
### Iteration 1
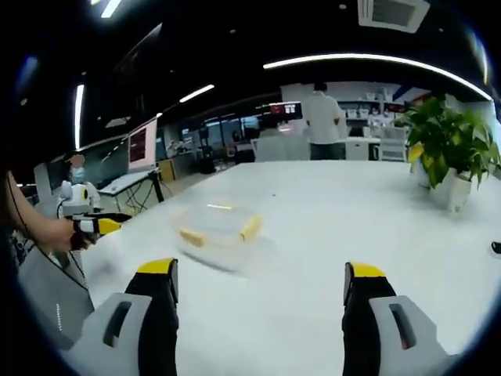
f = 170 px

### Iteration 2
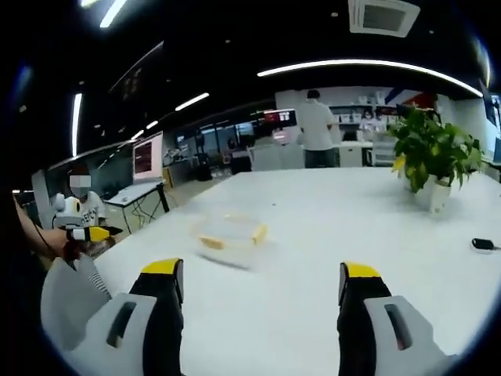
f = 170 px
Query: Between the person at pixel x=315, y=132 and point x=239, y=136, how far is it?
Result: about 3344 millimeters
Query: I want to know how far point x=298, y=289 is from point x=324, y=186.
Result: about 569 millimeters
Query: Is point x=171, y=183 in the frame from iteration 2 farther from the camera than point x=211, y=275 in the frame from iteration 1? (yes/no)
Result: yes
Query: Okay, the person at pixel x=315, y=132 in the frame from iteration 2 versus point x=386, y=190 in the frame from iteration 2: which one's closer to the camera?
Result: point x=386, y=190 in the frame from iteration 2
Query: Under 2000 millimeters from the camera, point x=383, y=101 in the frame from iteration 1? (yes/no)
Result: no
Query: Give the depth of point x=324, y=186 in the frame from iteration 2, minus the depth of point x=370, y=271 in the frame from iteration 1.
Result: 656 millimeters
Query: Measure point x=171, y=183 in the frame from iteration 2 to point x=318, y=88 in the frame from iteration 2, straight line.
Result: about 5634 millimeters
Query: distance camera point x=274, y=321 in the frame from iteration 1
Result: about 161 millimeters
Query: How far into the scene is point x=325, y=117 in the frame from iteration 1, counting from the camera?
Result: about 2077 millimeters
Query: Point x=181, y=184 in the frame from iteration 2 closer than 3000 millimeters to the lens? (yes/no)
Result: no
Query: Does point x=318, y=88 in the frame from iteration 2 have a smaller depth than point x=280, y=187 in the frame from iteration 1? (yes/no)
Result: no
